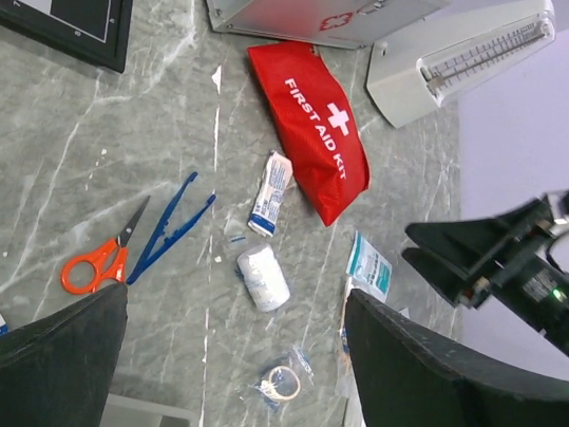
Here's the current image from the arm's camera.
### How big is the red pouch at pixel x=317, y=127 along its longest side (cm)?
17.5

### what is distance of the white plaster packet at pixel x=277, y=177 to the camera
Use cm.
40.6

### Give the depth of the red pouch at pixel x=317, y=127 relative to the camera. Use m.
0.403

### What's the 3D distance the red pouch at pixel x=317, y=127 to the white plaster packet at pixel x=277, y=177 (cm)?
6.2

